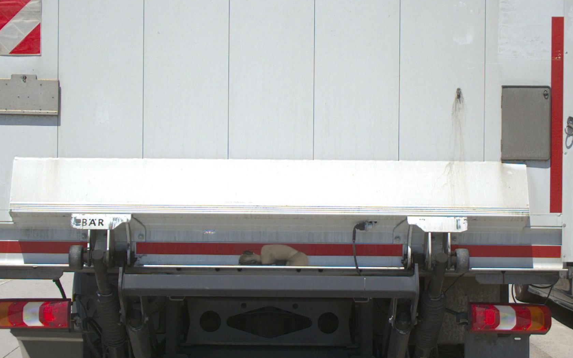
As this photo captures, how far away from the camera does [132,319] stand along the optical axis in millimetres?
6933

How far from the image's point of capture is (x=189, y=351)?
209 inches

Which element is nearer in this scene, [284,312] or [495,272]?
[495,272]

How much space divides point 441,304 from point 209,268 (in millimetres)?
1552

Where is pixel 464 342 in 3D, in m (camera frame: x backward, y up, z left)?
(-5.95, -0.82, -0.90)

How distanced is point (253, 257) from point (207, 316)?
51 cm

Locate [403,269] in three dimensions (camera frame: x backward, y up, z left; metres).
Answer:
(-4.79, -0.37, -0.48)

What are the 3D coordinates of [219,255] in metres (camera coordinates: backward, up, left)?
(-4.79, -0.31, 0.28)

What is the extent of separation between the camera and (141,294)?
707cm

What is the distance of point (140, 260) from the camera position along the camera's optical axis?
4.81m

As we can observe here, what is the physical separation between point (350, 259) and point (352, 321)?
164 centimetres

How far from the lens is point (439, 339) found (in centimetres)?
598

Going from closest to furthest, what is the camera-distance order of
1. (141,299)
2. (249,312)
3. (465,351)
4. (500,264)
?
1. (500,264)
2. (249,312)
3. (465,351)
4. (141,299)

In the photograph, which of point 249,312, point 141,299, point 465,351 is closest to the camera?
point 249,312

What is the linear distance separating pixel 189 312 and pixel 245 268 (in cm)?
62

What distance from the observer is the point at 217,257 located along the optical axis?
188 inches

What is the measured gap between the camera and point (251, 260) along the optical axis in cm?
500

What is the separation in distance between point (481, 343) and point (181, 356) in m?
1.60

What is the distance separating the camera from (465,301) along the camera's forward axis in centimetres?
595

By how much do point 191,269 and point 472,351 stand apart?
127cm

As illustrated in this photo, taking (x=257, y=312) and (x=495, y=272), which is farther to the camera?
(x=257, y=312)

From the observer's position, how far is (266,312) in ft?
17.4

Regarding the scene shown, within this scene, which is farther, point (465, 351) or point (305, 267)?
point (465, 351)
